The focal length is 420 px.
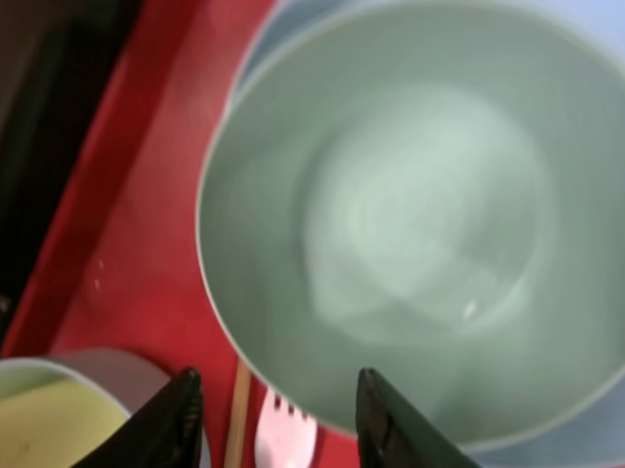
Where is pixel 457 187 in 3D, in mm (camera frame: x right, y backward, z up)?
(50, -149, 16)

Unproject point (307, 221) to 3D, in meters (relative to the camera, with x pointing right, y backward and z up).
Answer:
(-0.002, -0.161, 0.005)

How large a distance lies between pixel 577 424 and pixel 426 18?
0.460 ft

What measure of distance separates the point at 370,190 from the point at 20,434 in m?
0.152

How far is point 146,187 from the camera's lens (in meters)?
0.179

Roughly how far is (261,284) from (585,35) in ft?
0.431

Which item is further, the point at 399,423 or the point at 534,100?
the point at 534,100

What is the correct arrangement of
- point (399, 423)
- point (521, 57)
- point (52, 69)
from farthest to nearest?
1. point (52, 69)
2. point (521, 57)
3. point (399, 423)

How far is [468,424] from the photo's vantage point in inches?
5.87

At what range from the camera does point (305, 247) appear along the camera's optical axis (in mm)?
162

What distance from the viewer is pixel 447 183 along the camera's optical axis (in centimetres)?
15.0

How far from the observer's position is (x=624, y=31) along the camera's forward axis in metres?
0.133

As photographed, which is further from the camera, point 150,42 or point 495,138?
point 150,42

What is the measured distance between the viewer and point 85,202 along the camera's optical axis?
178mm

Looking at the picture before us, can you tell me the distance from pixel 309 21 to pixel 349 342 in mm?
116

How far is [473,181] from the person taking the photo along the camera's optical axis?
14.8 cm

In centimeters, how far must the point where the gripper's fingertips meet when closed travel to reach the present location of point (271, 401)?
8.6

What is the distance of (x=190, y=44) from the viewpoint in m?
0.168

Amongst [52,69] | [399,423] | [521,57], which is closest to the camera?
[399,423]

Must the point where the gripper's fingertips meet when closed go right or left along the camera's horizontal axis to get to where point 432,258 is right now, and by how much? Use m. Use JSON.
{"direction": "right", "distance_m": 0.050}

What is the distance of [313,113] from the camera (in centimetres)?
15.4

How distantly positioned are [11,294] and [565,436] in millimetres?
236

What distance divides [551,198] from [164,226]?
0.147 metres

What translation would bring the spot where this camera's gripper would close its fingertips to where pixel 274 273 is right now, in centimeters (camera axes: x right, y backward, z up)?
(-0.7, -6.5, 2.0)

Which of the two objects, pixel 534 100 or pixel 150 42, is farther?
pixel 150 42

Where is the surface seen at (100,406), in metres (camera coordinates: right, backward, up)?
(-0.087, -0.166, -0.071)

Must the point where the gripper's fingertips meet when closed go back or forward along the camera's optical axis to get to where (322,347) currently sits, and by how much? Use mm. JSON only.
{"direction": "forward", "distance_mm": 66}
